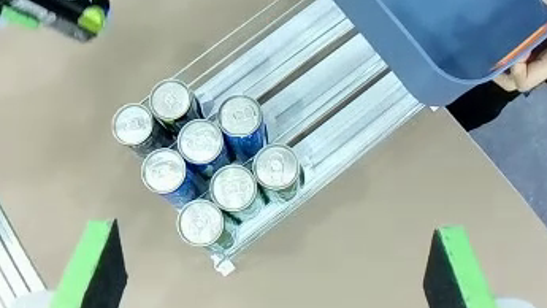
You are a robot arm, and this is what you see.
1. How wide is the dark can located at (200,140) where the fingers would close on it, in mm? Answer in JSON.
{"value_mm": 52}
